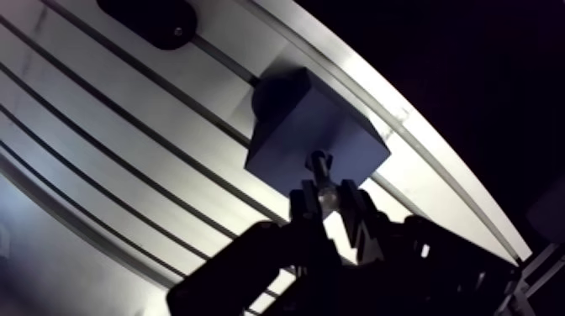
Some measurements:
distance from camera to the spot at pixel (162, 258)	14.5 inches
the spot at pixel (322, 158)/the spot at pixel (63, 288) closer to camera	The spot at pixel (322, 158)
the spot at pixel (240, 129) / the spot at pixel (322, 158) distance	4.0 inches
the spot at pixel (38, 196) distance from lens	13.1 inches
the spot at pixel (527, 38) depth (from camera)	29.2 inches
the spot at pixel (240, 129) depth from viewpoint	11.3 inches
